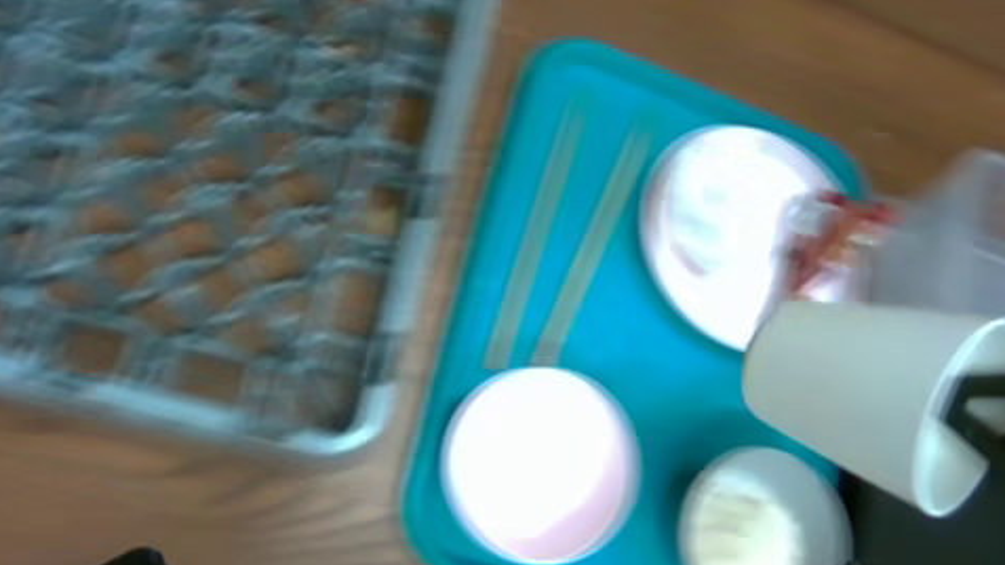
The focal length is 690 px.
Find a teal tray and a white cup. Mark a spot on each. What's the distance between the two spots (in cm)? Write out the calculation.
Teal tray: pixel (649, 357), depth ≈ 50.5 cm
White cup: pixel (854, 365), depth ≈ 31.1 cm
Difference across the image ≈ 5.2 cm
Depth difference = 50.5 - 31.1 = 19.4 cm
Distance = √(difference across the image² + depth difference²) = √(5.2² + 19.4²) = 20.1 cm
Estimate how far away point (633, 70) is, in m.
0.540
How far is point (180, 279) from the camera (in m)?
0.422
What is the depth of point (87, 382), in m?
0.320
